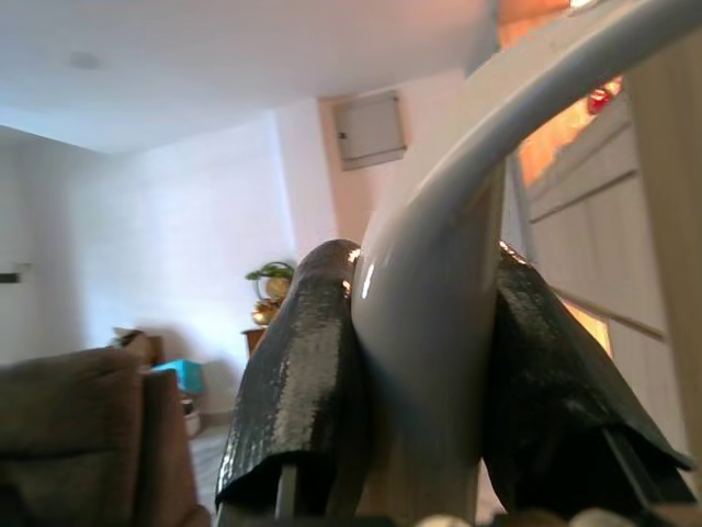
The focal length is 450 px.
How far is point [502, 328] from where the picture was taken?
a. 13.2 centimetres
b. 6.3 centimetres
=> b
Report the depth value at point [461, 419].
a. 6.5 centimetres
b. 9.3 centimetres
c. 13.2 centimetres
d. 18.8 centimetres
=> a
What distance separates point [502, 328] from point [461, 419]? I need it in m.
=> 0.015 metres
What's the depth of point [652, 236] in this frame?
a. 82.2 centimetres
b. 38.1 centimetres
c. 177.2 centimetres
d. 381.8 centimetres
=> a
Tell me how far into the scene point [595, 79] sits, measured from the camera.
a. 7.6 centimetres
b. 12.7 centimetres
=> a
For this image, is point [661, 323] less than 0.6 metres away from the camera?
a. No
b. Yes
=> a
